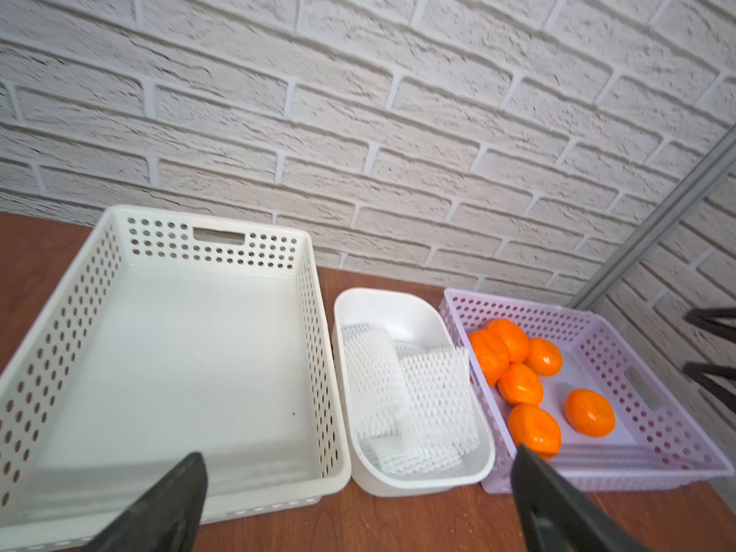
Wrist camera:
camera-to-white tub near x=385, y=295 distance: 46 cm
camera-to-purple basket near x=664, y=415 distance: 46 cm
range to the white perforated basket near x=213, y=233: 45 cm
